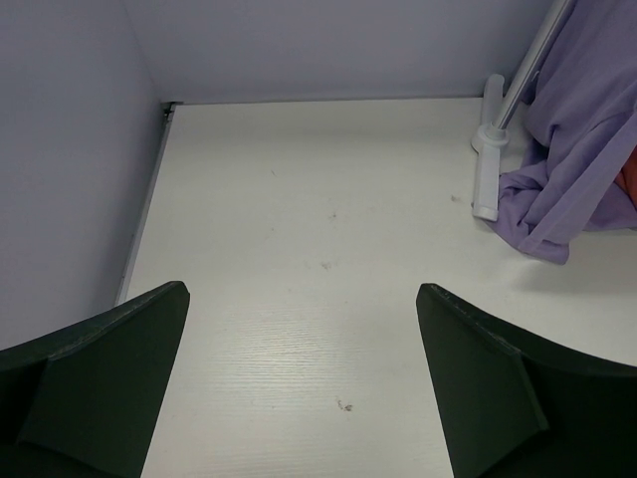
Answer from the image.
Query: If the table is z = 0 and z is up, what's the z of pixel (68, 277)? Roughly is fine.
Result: 0.07 m
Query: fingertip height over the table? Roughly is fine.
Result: 0.33 m
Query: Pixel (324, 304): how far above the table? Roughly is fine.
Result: 0.00 m
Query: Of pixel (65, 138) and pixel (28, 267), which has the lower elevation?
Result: pixel (28, 267)
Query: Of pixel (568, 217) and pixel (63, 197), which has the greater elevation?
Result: pixel (63, 197)
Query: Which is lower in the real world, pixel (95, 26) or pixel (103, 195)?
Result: pixel (103, 195)
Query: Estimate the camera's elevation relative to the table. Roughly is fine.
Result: 0.46 m
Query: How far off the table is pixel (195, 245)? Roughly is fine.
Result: 0.00 m
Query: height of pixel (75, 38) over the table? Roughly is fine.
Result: 0.21 m
